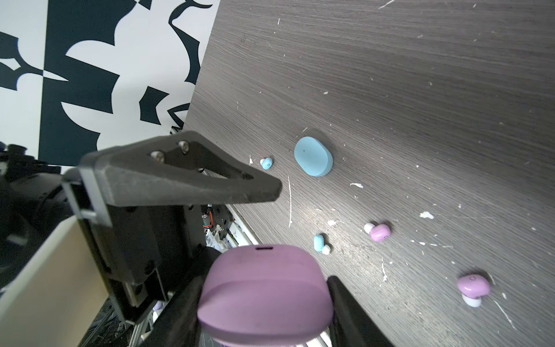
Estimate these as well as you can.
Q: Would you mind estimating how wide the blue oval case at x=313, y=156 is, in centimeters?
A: Around 4.3 cm, I'd say.
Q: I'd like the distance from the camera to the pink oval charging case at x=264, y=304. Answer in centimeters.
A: About 8.5 cm.
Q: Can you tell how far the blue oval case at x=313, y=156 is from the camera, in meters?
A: Its depth is about 0.275 m.
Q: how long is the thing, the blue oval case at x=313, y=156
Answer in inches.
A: Estimated 2.5 in.
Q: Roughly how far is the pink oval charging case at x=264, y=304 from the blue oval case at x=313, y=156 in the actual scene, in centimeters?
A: It comes to 21.6 cm.
